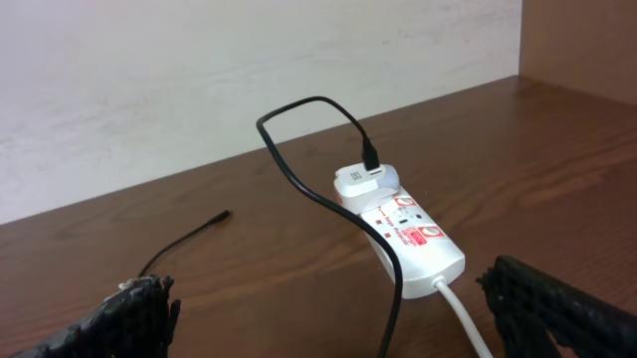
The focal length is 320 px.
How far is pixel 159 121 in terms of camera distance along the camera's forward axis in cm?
56.4

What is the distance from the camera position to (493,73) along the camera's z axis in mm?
644

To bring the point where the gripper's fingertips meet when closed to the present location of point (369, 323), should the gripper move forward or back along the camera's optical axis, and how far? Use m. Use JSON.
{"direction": "forward", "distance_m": 0.170}

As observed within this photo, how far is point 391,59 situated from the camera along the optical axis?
23.32 inches

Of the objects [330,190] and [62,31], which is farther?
[62,31]

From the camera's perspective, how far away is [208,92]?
1.832 ft

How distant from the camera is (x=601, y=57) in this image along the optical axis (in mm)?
480

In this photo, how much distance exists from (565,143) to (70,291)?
643 mm

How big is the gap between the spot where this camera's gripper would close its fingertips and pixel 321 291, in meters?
0.22

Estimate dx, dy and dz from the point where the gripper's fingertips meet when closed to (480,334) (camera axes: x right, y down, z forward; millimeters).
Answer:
(115, 75, 129)

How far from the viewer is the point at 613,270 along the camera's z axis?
0.26m

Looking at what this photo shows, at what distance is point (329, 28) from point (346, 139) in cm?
19.1

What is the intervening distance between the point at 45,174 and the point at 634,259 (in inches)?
31.53

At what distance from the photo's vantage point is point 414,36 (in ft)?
1.90

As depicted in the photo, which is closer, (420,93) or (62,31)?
(62,31)

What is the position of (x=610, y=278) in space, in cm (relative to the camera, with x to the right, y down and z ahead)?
(23.1, 7.9, 25.1)

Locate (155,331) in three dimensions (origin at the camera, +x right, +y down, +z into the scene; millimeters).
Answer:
(-46, 44, 92)

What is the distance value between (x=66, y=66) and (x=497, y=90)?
740 millimetres

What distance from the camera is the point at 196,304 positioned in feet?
1.06

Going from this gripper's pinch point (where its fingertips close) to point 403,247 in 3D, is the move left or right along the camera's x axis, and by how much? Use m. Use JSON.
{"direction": "right", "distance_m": 0.080}

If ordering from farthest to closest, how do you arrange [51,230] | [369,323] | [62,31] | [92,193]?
[92,193], [51,230], [62,31], [369,323]

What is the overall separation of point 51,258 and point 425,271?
0.50m

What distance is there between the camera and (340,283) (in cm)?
30.5

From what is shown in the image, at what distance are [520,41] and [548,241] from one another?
1.635 ft

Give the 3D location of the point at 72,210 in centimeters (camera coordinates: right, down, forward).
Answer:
(-43.1, 5.8, 56.6)

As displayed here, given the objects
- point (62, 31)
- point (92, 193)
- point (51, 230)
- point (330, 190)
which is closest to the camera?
point (330, 190)
